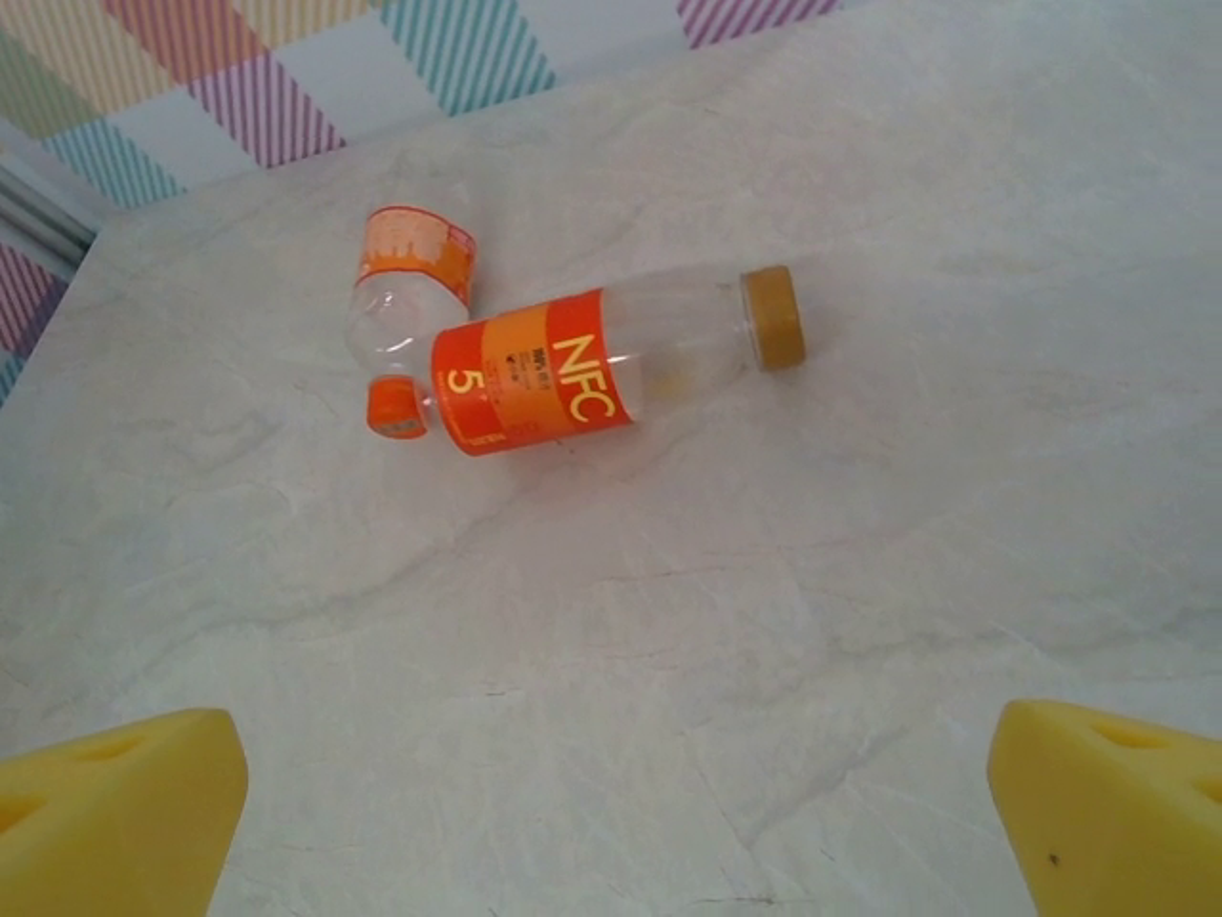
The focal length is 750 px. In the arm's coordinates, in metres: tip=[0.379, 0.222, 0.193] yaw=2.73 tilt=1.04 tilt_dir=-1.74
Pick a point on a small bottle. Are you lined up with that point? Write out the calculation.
Small bottle: pixel (604, 358)
Spot straight below the gripper: (830, 838)
Gap right in the image ≈ -0.051 m
Gap up in the image ≈ 0.164 m
Image right, in the arm's axes = (cos(yaw), sin(yaw)) = (cos(2.73), sin(2.73)) = (-0.916, 0.400)
Image up, in the arm's axes = (-sin(yaw), cos(yaw)) = (-0.400, -0.916)
Move = gap right * image right + gap up * image up = -0.051 * (-0.916, 0.400) + 0.164 * (-0.400, -0.916) = (-0.019, -0.171) m
Target = tip + move = (0.379, 0.222) + (-0.019, -0.171) = (0.360, 0.051) m
Distance to move = sqrt((-0.019)^2 + (-0.171)^2) = 0.172 m
Lined up (within 0.02 m)? 0.172 >= 0.02, so no
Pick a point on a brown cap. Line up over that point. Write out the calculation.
Brown cap: pixel (770, 287)
Spot straight below the gripper: (830, 838)
Gap right in the image ≈ 0.014 m (as if seen from straight overhead; perspective puts the point's pixel left of the landing spot)
Gap up in the image ≈ 0.184 m
Image right, in the arm's axes = (cos(yaw), sin(yaw)) = (cos(2.73), sin(2.73)) = (-0.916, 0.400)
Image up, in the arm's axes = (-sin(yaw), cos(yaw)) = (-0.400, -0.916)
Move = gap right * image right + gap up * image up = 0.014 * (-0.916, 0.400) + 0.184 * (-0.400, -0.916) = (-0.086, -0.163) m
Target = tip + move = (0.379, 0.222) + (-0.086, -0.163) = (0.293, 0.059) m
Distance to move = sqrt((-0.086)^2 + (-0.163)^2) = 0.184 m
Lined up before the move (within 0.02 m)? 0.184 >= 0.02, so no
